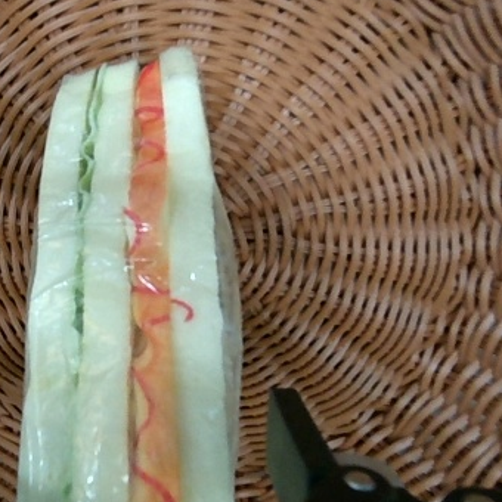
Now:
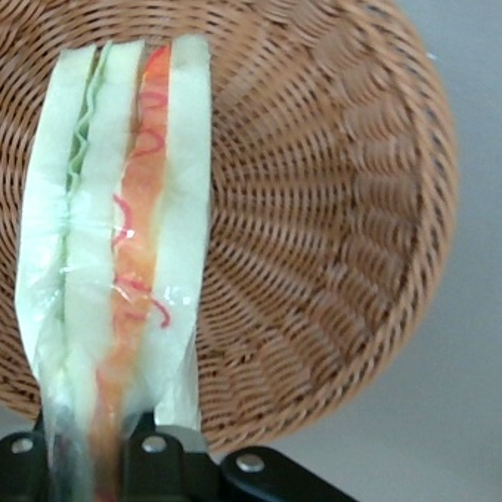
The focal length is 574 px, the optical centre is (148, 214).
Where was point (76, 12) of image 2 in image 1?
out of view
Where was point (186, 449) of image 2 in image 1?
on the gripper
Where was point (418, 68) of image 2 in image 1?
out of view
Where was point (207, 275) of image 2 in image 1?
[249, 357]
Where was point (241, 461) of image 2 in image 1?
on the gripper
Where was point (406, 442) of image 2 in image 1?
out of view
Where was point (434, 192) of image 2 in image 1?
out of view
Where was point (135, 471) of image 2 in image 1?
on the gripper
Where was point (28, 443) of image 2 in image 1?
on the gripper
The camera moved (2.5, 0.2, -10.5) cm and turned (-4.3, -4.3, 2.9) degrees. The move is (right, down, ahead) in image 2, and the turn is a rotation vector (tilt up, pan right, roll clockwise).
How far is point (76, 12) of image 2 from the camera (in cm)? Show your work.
Match in image 1: out of view, so can't triangulate
Depth by eye ≈ 29.5 cm
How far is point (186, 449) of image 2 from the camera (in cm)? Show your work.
Match in image 1: it moves with the camera, so can't triangulate
Depth by eye ≈ 12.1 cm
